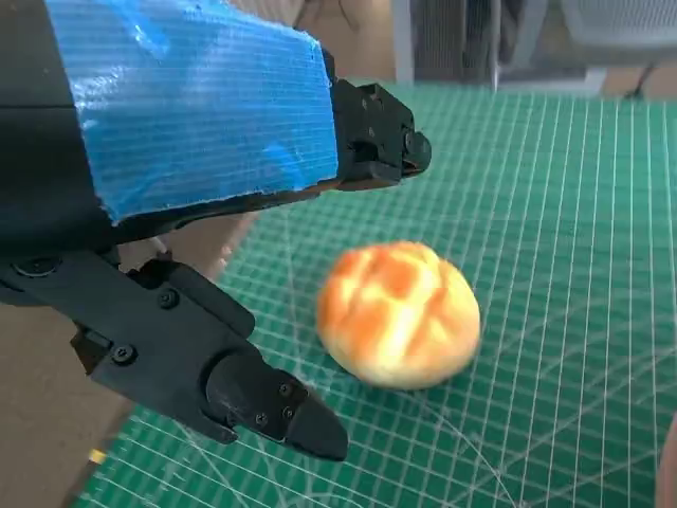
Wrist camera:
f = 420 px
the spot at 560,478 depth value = 18 cm
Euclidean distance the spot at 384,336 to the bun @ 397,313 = 1 cm
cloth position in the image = Not in view
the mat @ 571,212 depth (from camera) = 26 cm
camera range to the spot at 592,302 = 22 cm
